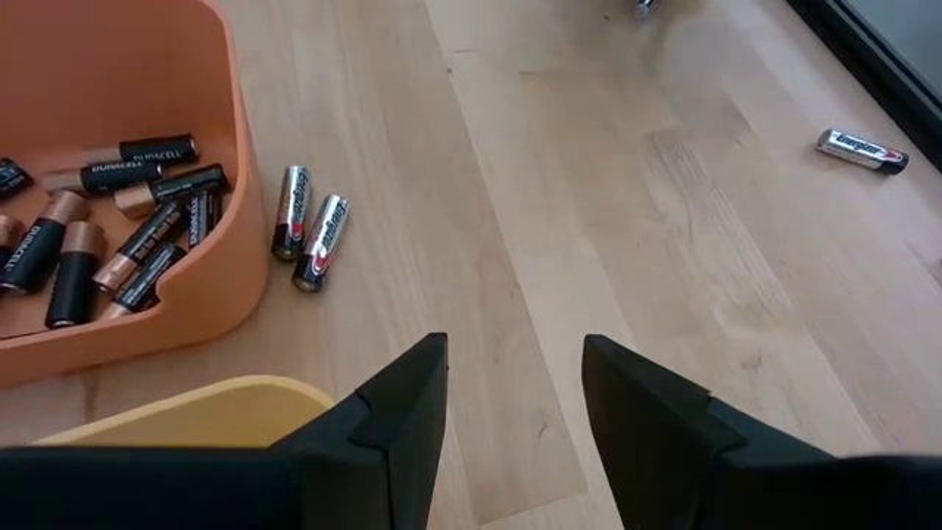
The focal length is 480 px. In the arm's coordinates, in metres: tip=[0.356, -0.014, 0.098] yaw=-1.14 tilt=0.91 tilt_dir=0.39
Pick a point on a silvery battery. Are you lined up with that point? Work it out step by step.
Silvery battery: pixel (296, 184)
Spot straight below the gripper: (488, 441)
Gap right in the image ≈ -0.096 m
Gap up in the image ≈ 0.119 m
Image right, in the arm's axes = (cos(yaw), sin(yaw)) = (cos(-1.14), sin(-1.14)) = (0.418, -0.909)
Image up, in the arm's axes = (-sin(yaw), cos(yaw)) = (0.909, 0.418)
Move = gap right × image right + gap up × image up = -0.096 × (0.418, -0.909) + 0.119 × (0.909, 0.418) = (0.068, 0.137) m
New position = tip + move = (0.356, -0.014) + (0.068, 0.137) = (0.424, 0.123) m
Length of the move = √(0.068² + 0.137²) = 0.153 m
Lined up (within 0.02 m)? 0.153 ≥ 0.02, so no
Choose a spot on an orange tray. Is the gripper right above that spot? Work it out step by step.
Orange tray: pixel (119, 65)
Spot straight below the gripper: (488, 441)
Gap right in the image ≈ -0.173 m
Gap up in the image ≈ 0.151 m
Image right, in the arm's axes = (cos(yaw), sin(yaw)) = (cos(-1.14), sin(-1.14)) = (0.418, -0.909)
Image up, in the arm's axes = (-sin(yaw), cos(yaw)) = (0.909, 0.418)
Move = gap right × image right + gap up × image up = -0.173 × (0.418, -0.909) + 0.151 × (0.909, 0.418) = (0.065, 0.220) m
New position = tip + move = (0.356, -0.014) + (0.065, 0.220) = (0.421, 0.206) m
Length of the move = √(0.065² + 0.220²) = 0.229 m
Lined up (within 0.02 m)? 0.229 ≥ 0.02, so no
